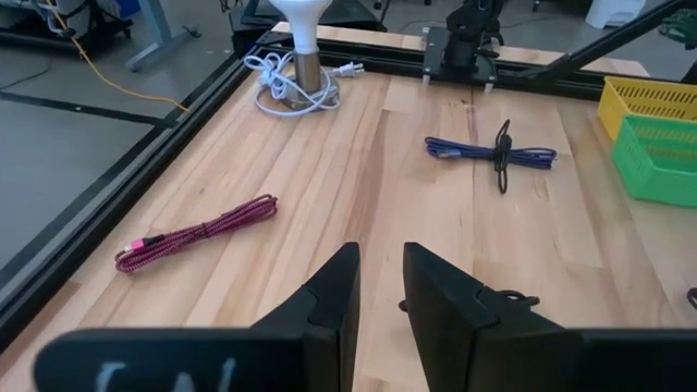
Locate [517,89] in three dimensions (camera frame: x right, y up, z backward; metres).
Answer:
(0.289, 0.190, -0.609)

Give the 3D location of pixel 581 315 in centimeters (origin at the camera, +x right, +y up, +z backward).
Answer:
(21.5, -10.9, -32.7)

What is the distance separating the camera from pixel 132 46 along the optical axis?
2.643 m

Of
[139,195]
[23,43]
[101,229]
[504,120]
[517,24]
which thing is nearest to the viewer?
[101,229]

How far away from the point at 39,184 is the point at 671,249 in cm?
220.4

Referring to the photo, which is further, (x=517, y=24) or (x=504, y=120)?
(x=517, y=24)

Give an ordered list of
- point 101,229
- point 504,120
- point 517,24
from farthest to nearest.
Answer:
point 517,24 > point 504,120 > point 101,229

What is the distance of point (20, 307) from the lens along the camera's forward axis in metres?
0.301

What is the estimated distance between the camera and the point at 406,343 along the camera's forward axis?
0.306 metres

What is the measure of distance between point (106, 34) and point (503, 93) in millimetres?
3028

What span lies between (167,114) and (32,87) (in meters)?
0.971

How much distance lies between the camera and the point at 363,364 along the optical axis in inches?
11.54

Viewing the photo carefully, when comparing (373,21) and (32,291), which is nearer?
(32,291)

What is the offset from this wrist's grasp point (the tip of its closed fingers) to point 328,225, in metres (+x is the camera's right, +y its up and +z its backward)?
(-0.036, -0.011, -0.283)

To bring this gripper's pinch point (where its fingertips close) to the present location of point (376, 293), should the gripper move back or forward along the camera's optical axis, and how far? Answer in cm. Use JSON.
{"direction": "forward", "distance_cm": 22.8}

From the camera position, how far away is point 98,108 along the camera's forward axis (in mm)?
2077

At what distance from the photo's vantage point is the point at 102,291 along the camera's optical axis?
332 millimetres

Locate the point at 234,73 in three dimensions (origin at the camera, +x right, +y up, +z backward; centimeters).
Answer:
(-19.8, 21.3, -59.6)

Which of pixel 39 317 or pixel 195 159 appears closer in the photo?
pixel 39 317

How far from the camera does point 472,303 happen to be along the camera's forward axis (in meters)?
0.067

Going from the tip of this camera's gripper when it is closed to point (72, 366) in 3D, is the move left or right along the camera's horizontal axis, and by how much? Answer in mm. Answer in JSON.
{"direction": "left", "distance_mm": 39}

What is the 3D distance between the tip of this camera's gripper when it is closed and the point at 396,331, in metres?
0.228

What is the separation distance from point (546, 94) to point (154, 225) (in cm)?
63.0

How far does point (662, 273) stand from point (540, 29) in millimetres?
3370

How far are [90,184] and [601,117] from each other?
1.952 m

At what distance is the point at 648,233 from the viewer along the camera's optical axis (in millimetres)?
397

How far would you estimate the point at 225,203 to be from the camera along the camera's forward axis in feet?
1.354
